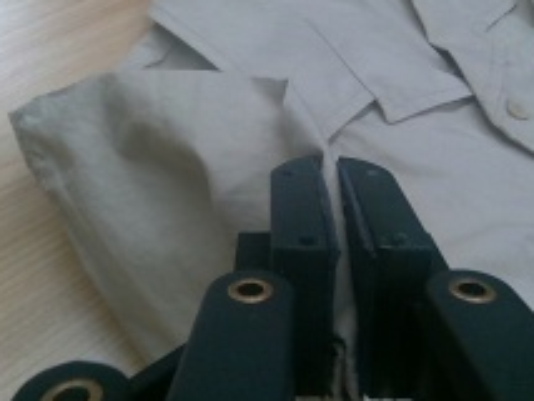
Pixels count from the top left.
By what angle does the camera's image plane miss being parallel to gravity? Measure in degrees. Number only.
53
